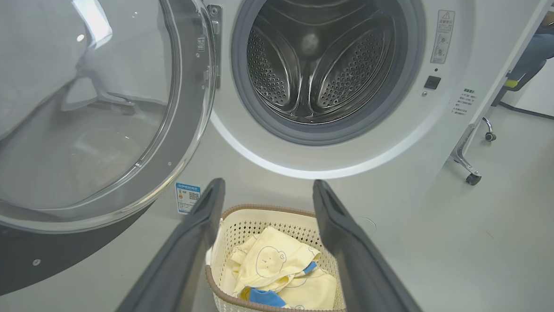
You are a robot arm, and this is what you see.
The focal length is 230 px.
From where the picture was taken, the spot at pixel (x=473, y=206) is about 0.910m away.
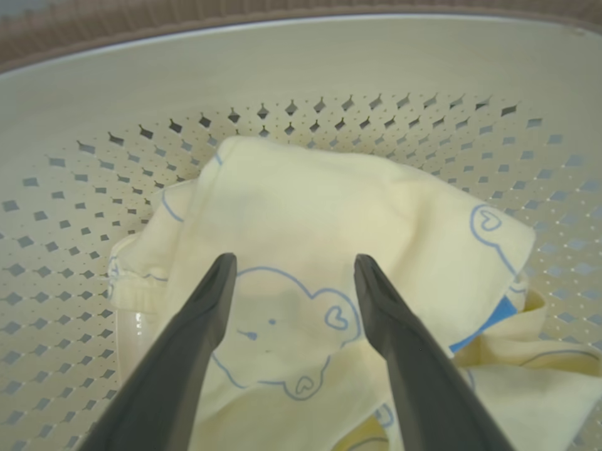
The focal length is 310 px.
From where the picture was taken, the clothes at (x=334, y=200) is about 0.120m away.
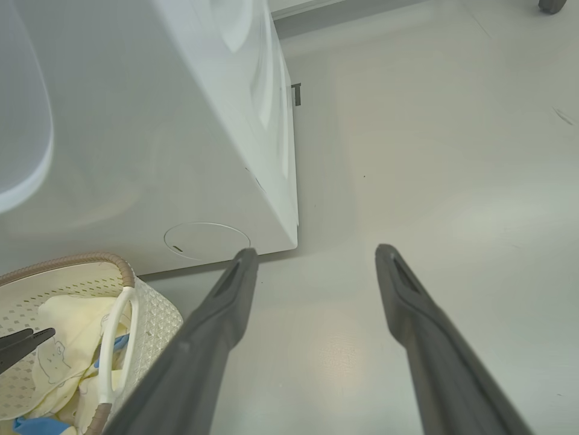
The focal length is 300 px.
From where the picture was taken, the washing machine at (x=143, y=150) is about 0.253m away.
